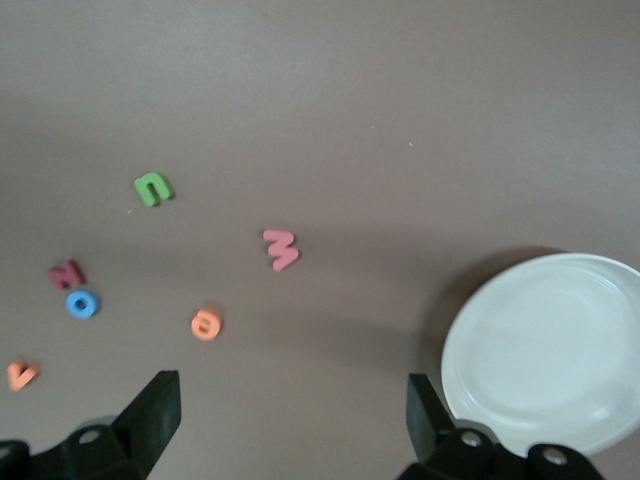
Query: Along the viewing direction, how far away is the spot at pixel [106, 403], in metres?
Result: 0.375 m
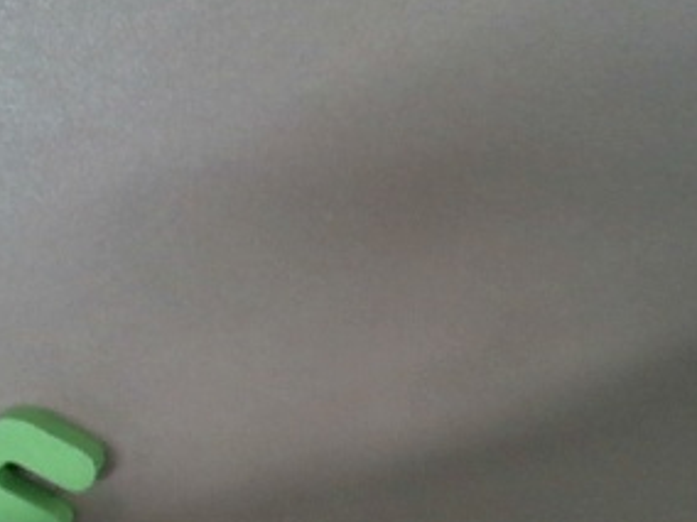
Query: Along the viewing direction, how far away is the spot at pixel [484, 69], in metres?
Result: 0.175 m
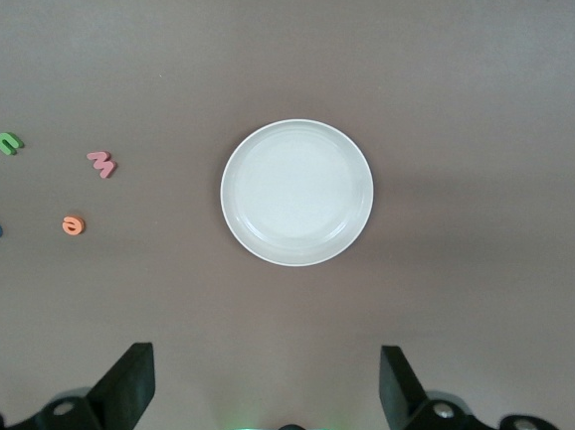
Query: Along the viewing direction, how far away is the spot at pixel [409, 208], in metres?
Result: 0.533 m
